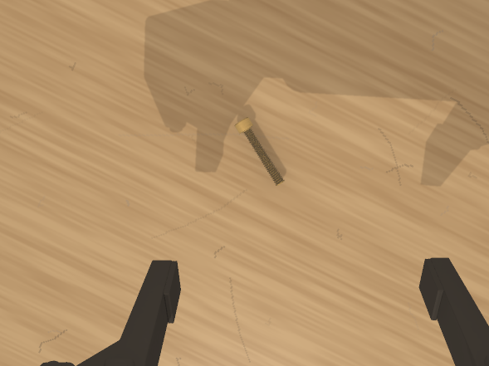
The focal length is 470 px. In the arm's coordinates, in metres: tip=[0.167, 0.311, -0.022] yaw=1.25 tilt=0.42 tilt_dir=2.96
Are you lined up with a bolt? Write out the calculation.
Bolt: at (246, 129)
Where the gripper would land: (300, 243)
Offset right in the picture ≈ -0.020 m
Offset up in the picture ≈ 0.044 m
Picture right, in the arm's axes = (cos(yaw), sin(yaw)) = (cos(1.25), sin(1.25)) = (0.315, 0.949)
Picture up, in the arm's axes = (-sin(yaw), cos(yaw)) = (-0.949, 0.315)
Move = offset right * picture right + offset up * picture up = -0.020 * (0.315, 0.949) + 0.044 * (-0.949, 0.315) = (-0.048, -0.005) m
Goal = tip + move = (0.167, 0.311) + (-0.048, -0.005) = (0.119, 0.306) m
Distance to move = sqrt((-0.048)^2 + (-0.005)^2) = 0.048 m
Lined up (within 0.02 m)? 0.048 >= 0.02, so no
